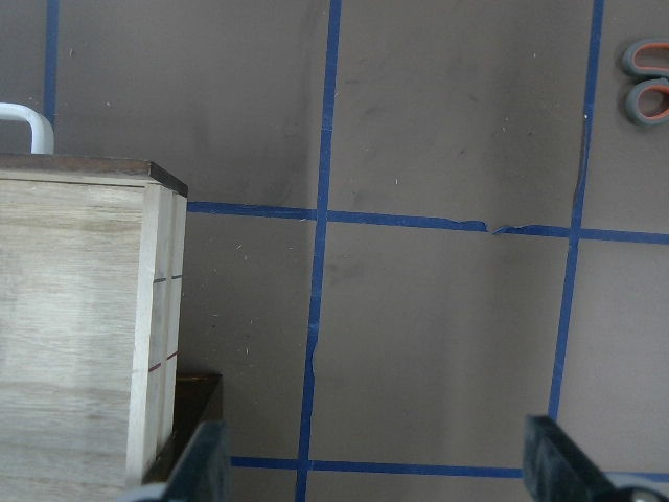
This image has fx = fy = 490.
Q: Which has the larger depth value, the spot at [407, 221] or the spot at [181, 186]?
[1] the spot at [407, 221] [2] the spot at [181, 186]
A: 1
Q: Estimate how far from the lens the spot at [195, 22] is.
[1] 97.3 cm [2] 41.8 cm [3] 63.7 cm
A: 2
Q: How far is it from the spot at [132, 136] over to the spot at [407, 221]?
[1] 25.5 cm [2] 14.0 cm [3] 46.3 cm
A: 1
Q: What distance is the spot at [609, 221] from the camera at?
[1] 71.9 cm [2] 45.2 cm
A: 2
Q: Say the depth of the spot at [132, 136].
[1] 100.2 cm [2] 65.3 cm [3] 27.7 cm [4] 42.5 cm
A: 4
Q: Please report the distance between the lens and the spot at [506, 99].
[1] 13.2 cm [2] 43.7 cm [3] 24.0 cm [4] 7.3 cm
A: 2
